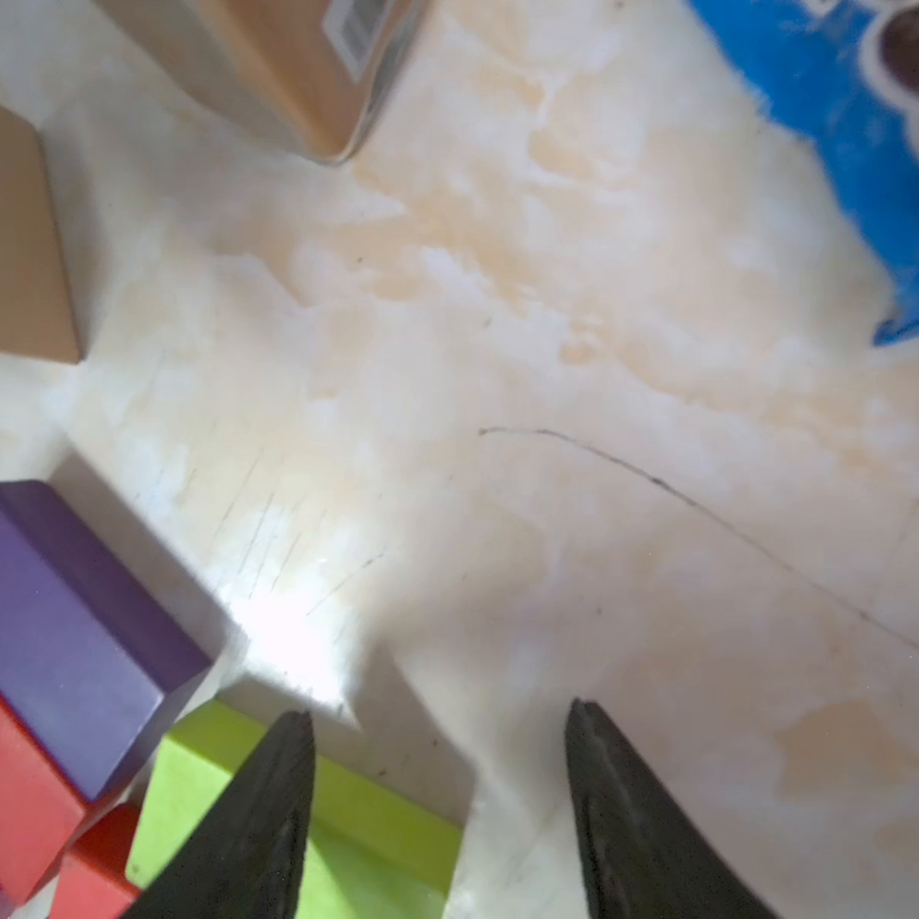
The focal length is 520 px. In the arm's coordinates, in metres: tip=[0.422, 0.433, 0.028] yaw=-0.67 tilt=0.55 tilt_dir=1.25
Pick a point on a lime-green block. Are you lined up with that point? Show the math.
Lime-green block: pixel (381, 827)
Where the gripper would land: (456, 697)
Error right in the image: about -0.012 m
Error up in the image: about -0.020 m
Image right, in the arm's axes = (cos(yaw), sin(yaw)) = (cos(-0.67), sin(-0.67)) = (0.784, -0.621)
Image up, in the arm's axes = (-sin(yaw), cos(yaw)) = (0.621, 0.784)
Move = error right * image right + error up * image up = -0.012 * (0.784, -0.621) + (-0.020) * (0.621, 0.784) = (-0.022, -0.008) m
New position = tip + move = (0.422, 0.433) + (-0.022, -0.008) = (0.400, 0.425) m
Distance to move = sqrt((-0.022)^2 + (-0.008)^2) = 0.023 m
Lined up (within 0.02 m)? 0.023 >= 0.02, so no
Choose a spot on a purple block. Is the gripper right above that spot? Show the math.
Purple block: pixel (55, 629)
Where the gripper would land: (456, 697)
Error right in the image: about -0.085 m
Error up in the image: about 0.013 m
Image right, in the arm's axes = (cos(yaw), sin(yaw)) = (cos(-0.67), sin(-0.67)) = (0.784, -0.621)
Image up, in the arm's axes = (-sin(yaw), cos(yaw)) = (0.621, 0.784)
Move = error right * image right + error up * image up = -0.085 * (0.784, -0.621) + 0.013 * (0.621, 0.784) = (-0.059, 0.063) m
New position = tip + move = (0.422, 0.433) + (-0.059, 0.063) = (0.363, 0.496) m
Distance to move = sqrt((-0.059)^2 + 0.063^2) = 0.086 m
Lined up (within 0.02 m)? 0.086 >= 0.02, so no
